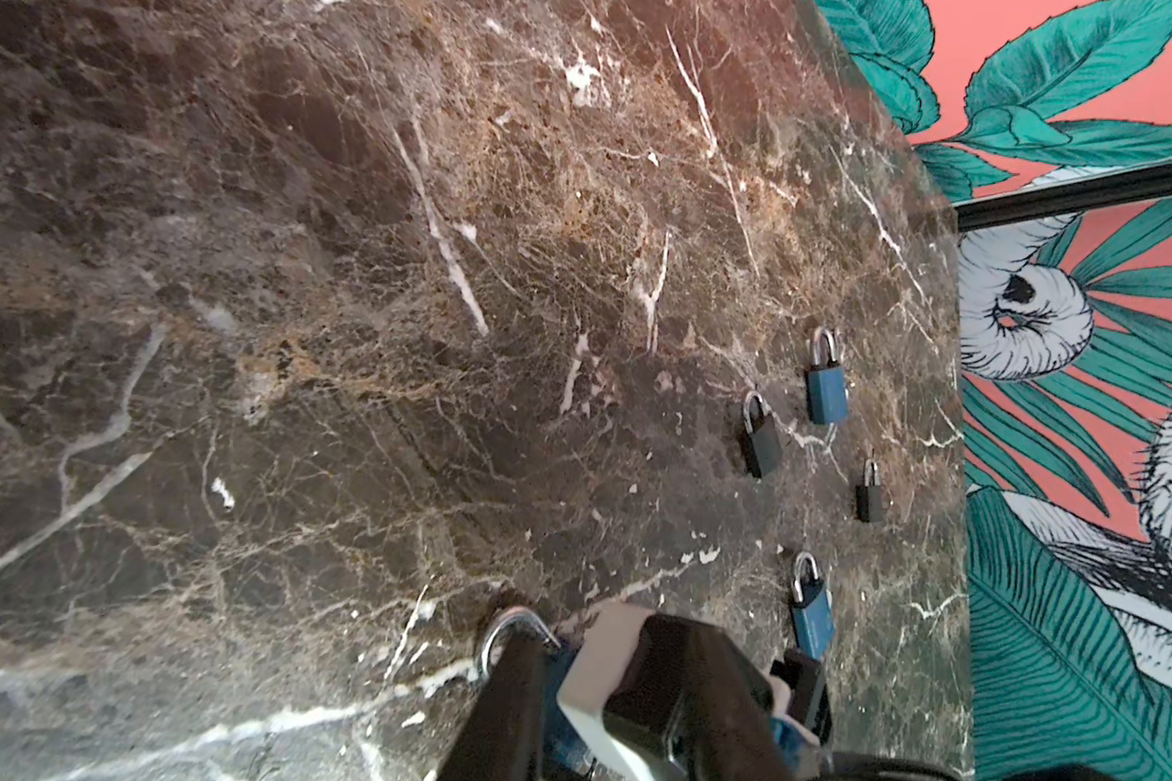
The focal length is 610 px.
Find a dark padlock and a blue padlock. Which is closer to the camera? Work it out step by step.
Dark padlock: at (827, 386), depth: about 46.9 cm
Blue padlock: at (815, 626), depth: about 42.0 cm
Compare the depths: 42.0 < 46.9
Answer: blue padlock
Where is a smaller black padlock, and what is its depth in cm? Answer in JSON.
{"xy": [869, 497], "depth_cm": 51.8}
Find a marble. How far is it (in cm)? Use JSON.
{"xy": [328, 155], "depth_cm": 22.1}
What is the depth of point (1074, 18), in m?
0.600
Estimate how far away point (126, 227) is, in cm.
17.6
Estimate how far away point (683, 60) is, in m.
0.396
